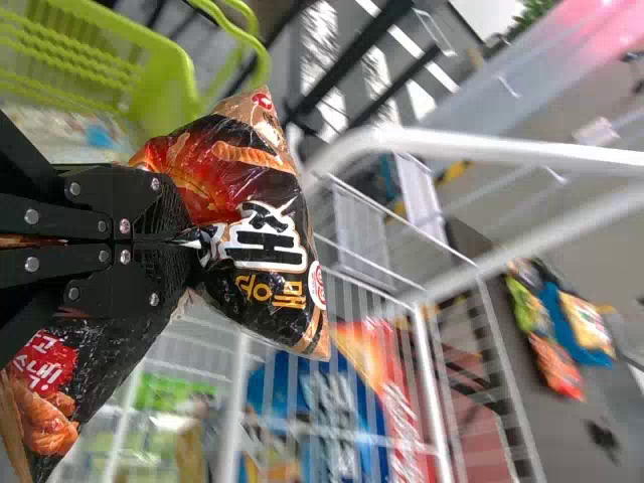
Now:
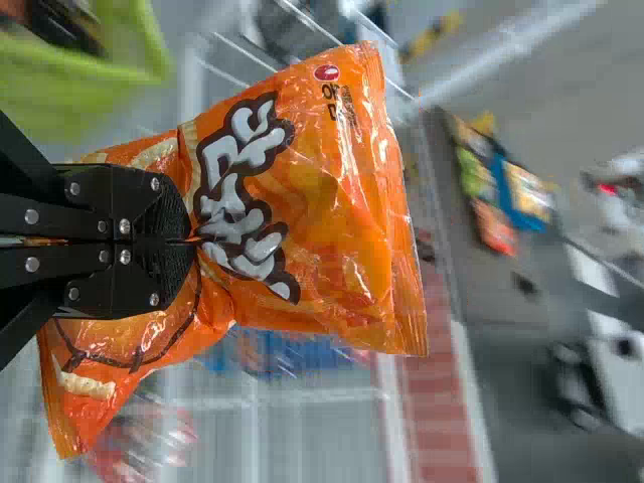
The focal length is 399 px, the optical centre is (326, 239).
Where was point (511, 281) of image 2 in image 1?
[586, 432]
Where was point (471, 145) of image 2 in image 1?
[519, 274]
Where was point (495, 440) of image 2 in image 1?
out of view
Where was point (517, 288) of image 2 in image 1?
[594, 441]
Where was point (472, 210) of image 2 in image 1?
[531, 349]
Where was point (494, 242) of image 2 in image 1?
[558, 383]
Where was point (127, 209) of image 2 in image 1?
on the gripper
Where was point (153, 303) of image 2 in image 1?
on the gripper
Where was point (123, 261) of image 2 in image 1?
on the gripper
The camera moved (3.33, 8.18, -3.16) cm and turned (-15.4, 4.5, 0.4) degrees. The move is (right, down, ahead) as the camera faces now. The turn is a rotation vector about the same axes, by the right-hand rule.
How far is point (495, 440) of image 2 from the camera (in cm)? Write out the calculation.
In image 1: out of view, so can't triangulate
Depth by eye ≈ 241.1 cm
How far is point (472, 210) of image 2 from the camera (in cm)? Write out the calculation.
In image 1: (531, 349)
Lens distortion: small
Corrected for the turn = (531, 349) rotated by (15.4, -4.5, -0.4) degrees = (487, 236)
Disparity in y = 236 - 210 = 26 px
Pixels from centre = 236 - 239 = -3 px
Depth = (focal length * move down - pixels from centre * move ahead) / disparity = (399 * 8.18 - (-3) * (-3.16)) / 26 = (3263.82 - 9.48) / 26 = 3254.34 / 26 = 125.2 cm
